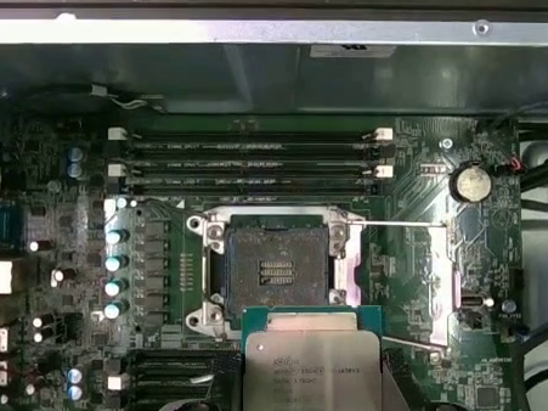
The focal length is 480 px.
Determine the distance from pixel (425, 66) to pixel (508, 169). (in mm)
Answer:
They're about 118 mm apart.
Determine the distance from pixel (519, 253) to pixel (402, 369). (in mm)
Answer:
They're about 173 mm apart.
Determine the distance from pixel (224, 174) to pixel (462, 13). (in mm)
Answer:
They're about 173 mm apart.
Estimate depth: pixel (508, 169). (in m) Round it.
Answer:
0.27 m, roughly.
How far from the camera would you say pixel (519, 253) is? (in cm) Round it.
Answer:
28 cm.
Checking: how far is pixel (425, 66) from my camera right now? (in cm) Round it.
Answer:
19 cm or so.
